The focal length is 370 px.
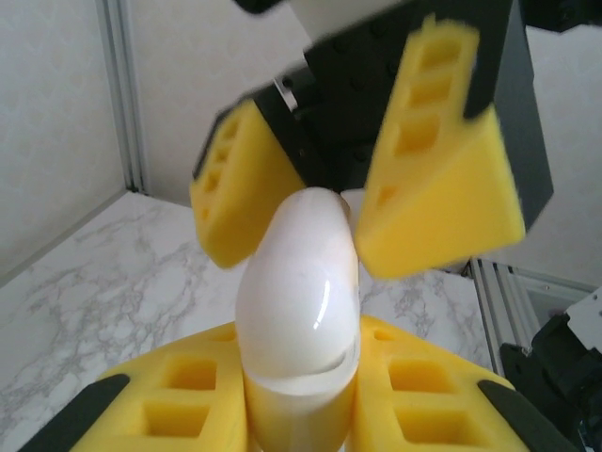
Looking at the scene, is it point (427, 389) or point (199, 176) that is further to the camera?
point (199, 176)

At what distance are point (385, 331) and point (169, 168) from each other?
2.581 ft

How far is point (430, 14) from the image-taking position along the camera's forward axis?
0.321 feet

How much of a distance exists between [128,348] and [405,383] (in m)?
0.484

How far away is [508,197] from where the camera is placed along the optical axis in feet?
0.250

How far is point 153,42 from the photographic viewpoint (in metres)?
0.650

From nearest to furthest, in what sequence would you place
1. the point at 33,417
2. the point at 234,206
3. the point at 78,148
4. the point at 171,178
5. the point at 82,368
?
the point at 234,206 → the point at 33,417 → the point at 82,368 → the point at 78,148 → the point at 171,178

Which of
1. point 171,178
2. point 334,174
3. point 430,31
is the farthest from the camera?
point 171,178

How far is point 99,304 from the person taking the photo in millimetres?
517

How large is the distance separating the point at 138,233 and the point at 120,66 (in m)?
0.306

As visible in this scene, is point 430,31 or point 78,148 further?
point 78,148

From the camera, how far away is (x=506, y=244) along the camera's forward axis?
8.2 cm

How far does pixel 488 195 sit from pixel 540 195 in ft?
0.088

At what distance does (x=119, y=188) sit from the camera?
0.783 m

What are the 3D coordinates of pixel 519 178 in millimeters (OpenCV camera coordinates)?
(48, -10, 79)

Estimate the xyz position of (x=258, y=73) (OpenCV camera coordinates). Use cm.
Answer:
(-7.1, -26.3, 63.7)

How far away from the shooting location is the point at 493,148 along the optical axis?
2.78 inches

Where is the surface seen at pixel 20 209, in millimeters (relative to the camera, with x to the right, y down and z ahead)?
(-427, -24, 555)

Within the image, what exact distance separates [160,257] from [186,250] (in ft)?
0.146

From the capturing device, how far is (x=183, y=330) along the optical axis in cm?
49.9

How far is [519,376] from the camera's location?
49.4 centimetres

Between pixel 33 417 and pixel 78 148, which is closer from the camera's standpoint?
pixel 33 417

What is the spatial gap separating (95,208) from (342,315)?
75.8 cm
